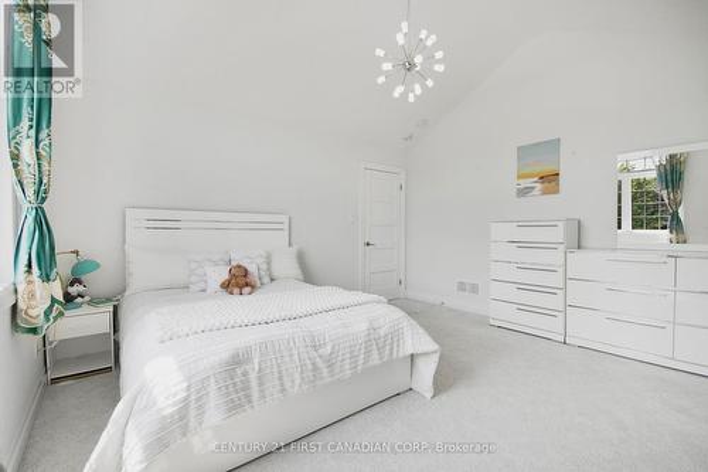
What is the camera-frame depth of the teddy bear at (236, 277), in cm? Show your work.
Opposite edges: (219, 284), (257, 284)
Physical size across the view ≈ 30.8 cm
Apparent size = 257 − 219 = 38 px
Focal length ≈ 340 px
Distance from the camera = focal length × physical size ÷ apparent size = 340 × 30.8 ÷ 38 = 275.6 cm
